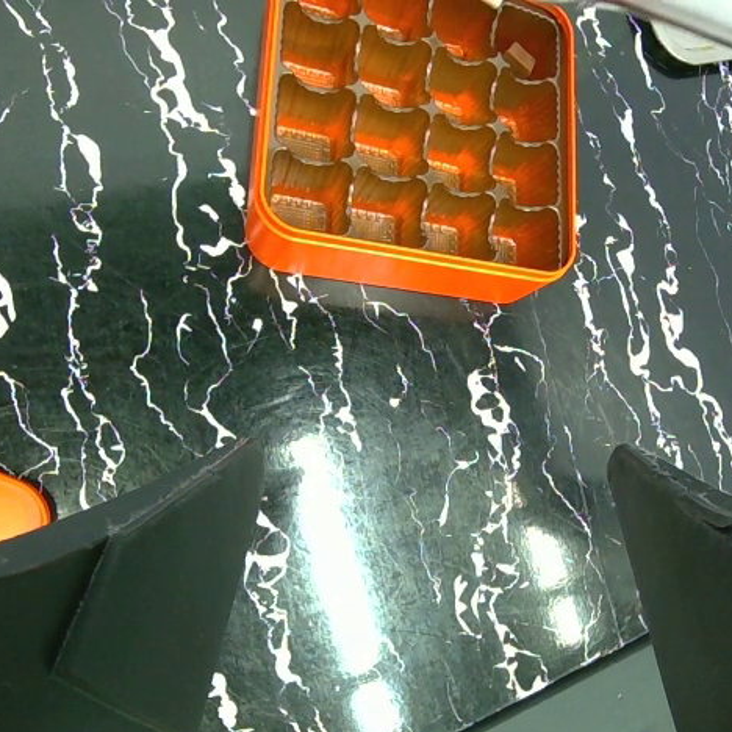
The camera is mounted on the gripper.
[INFO] end effector lateral offset to the orange box seen at <402, 204>: 2.4 centimeters left
[INFO] the orange box seen at <402, 204> depth along approach from the gripper tips: 22.7 centimeters
